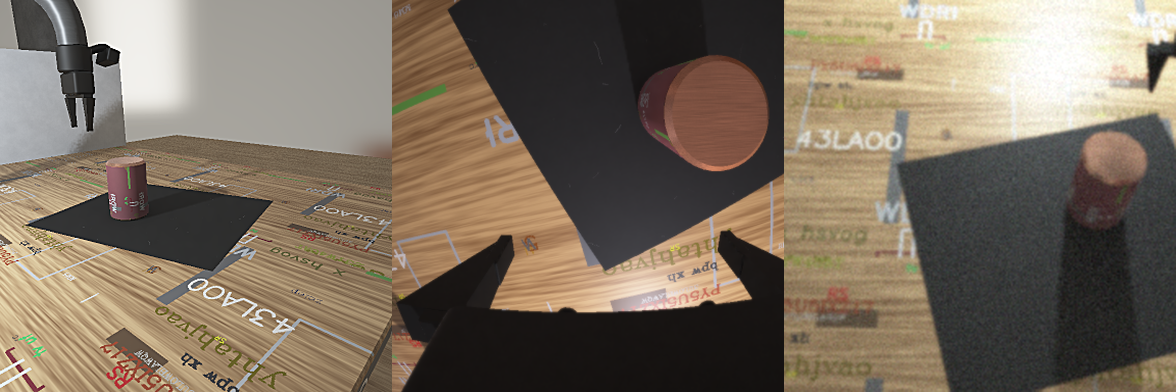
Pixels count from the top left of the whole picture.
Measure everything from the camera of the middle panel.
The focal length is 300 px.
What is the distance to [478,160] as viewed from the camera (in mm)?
287

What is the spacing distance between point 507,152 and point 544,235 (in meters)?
0.095

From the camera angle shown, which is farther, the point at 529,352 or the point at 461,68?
the point at 461,68

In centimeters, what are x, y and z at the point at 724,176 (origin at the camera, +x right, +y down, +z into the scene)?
(14.3, -2.0, 28.9)

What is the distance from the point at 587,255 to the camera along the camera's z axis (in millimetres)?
321

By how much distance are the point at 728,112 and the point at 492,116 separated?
0.211m

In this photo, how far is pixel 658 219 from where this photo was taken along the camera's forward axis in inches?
12.03

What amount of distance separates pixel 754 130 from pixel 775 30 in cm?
17.4

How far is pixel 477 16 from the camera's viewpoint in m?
0.239

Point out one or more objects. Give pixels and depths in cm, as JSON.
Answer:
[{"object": "can", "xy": [706, 111], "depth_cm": 16.3}]

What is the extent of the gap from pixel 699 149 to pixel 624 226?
15.3 centimetres

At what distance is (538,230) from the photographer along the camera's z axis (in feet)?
1.021

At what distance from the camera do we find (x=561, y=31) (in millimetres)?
245

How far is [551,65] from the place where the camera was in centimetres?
25.6

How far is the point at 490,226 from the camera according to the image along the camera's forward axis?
311 mm

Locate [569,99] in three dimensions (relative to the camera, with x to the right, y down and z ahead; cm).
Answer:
(-1.7, -9.0, 26.6)
